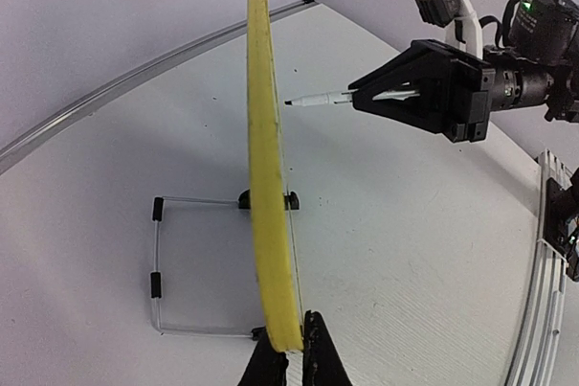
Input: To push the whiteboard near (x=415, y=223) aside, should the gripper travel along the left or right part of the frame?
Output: right
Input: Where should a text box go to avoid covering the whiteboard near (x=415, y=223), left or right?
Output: left
